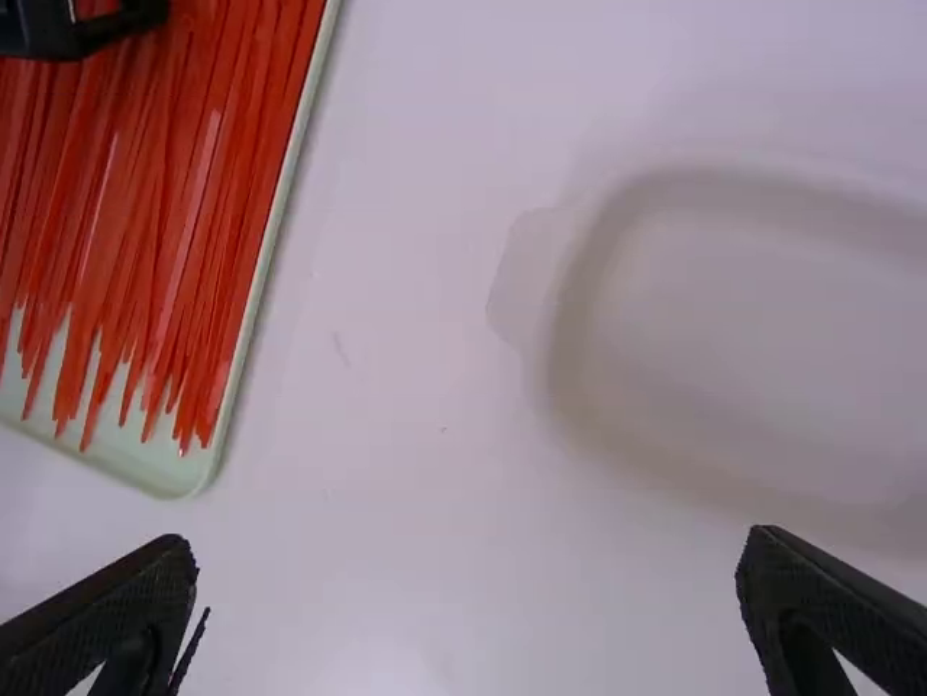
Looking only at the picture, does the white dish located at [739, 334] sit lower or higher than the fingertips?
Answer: Higher.
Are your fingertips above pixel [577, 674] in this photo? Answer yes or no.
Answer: Yes.
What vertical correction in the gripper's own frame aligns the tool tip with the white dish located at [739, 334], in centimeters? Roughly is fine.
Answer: 3 down
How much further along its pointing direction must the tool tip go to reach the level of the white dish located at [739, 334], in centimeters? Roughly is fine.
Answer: 17
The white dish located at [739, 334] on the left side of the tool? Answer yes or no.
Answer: No.
